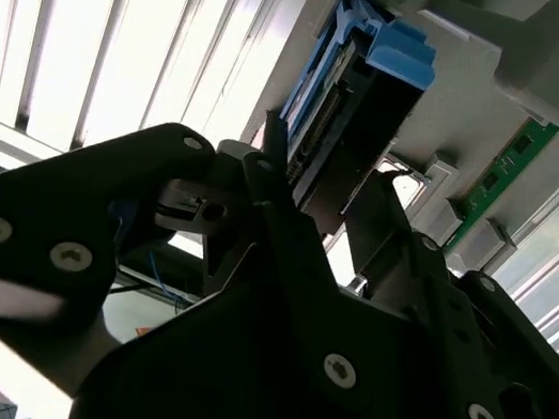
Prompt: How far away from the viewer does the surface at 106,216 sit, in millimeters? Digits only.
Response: 76

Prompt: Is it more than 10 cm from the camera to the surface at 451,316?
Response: No

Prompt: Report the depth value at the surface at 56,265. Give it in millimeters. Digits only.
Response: 64

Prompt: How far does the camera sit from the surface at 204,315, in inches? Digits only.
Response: 2.8

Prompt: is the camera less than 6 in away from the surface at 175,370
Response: Yes

